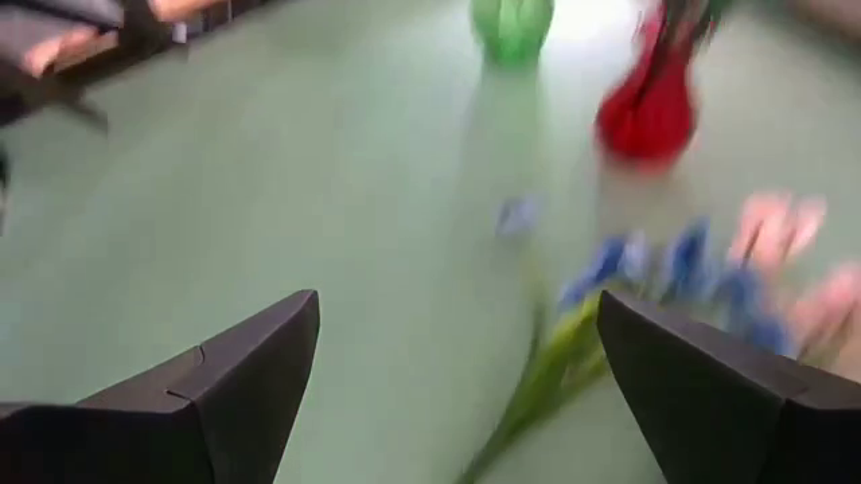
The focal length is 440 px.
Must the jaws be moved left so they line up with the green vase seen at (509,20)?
no
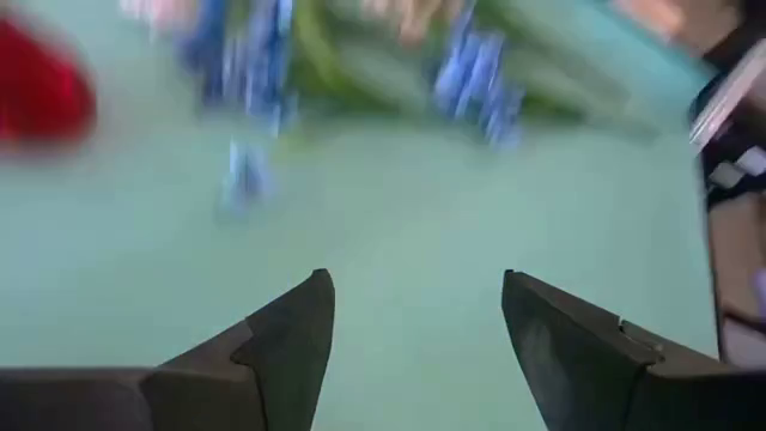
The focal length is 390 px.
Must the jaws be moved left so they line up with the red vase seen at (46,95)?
yes
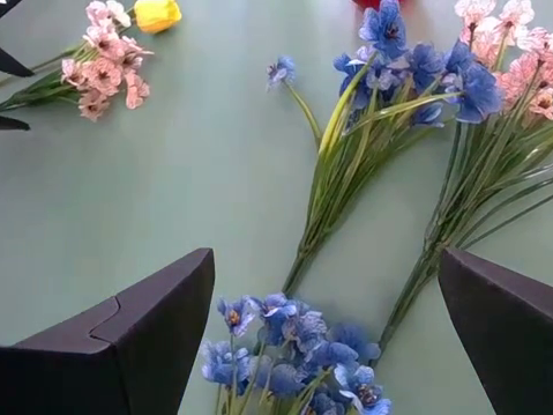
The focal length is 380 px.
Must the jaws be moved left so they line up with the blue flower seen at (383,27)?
no
